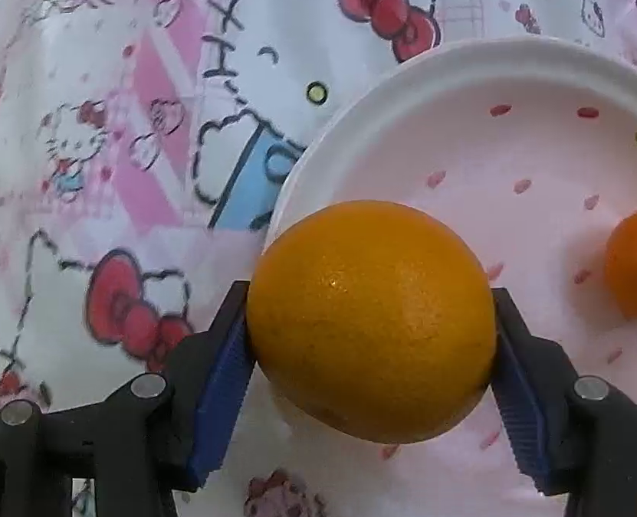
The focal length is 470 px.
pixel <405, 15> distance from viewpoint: 0.174 metres
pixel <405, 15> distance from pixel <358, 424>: 0.159 metres
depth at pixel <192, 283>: 0.158 metres
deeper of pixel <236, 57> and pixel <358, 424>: Pixel <236, 57>
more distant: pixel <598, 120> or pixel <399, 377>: Pixel <598, 120>
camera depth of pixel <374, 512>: 0.133 metres
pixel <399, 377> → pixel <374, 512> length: 0.075 metres
